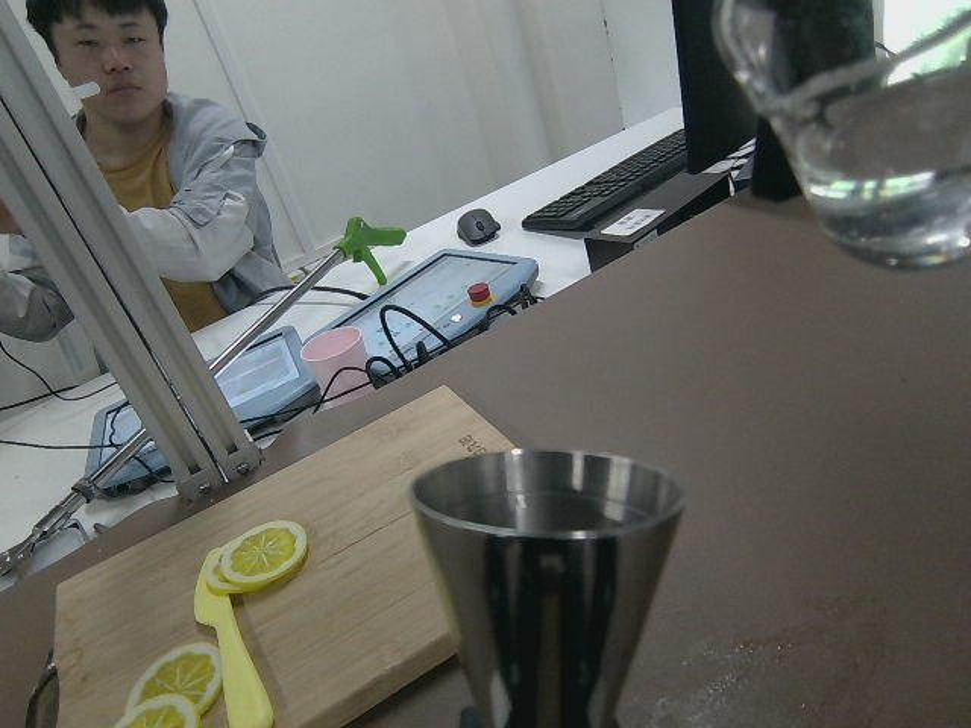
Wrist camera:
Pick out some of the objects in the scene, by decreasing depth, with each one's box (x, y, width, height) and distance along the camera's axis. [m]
black computer mouse: [457, 208, 44, 38]; 1.223 m
black keyboard: [522, 129, 164, 102]; 1.218 m
green trigger clamp: [334, 217, 73, 68]; 1.113 m
red emergency stop button: [467, 282, 26, 26]; 0.929 m
black computer monitor: [672, 0, 85, 173]; 0.820 m
pink cup: [300, 326, 72, 82]; 0.810 m
yellow lemon slice: [218, 520, 90, 72]; 0.467 m
wooden cutting board: [55, 387, 456, 341]; 0.408 m
yellow lemon slice: [126, 642, 96, 72]; 0.403 m
yellow plastic knife: [194, 549, 81, 179]; 0.369 m
clear glass pitcher: [715, 0, 256, 268]; 0.116 m

